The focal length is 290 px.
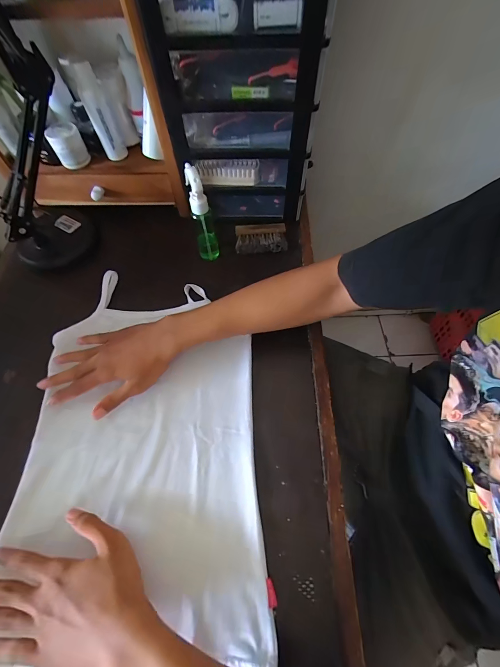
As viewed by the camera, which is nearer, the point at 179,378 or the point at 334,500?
the point at 334,500

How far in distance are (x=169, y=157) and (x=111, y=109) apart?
108mm

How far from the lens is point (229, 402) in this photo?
0.415m

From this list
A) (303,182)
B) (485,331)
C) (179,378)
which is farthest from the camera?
(303,182)

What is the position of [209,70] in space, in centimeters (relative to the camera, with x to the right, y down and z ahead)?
(-5.5, -35.3, 38.3)

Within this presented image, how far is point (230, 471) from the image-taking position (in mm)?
374

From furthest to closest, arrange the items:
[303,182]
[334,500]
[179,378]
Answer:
[303,182], [179,378], [334,500]

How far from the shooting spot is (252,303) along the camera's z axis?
396 mm

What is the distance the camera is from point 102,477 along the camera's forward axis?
374 millimetres

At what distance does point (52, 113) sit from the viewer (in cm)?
46.5

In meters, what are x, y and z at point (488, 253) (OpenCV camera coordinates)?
(0.220, -0.074, 0.263)

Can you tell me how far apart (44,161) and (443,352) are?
48.64 inches

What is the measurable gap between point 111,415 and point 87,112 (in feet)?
1.529

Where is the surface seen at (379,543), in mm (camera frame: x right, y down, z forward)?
(198, 322, 438)

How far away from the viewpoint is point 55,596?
0.278 meters

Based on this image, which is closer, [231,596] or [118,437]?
[231,596]

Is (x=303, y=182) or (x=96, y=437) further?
(x=303, y=182)

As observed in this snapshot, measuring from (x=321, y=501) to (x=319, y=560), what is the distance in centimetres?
6.0

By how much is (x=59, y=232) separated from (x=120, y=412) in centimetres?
37.2

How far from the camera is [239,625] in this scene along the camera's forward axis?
12.05 inches

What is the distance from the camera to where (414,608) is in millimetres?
393

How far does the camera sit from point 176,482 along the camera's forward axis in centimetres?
37.1

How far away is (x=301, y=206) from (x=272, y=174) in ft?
0.267
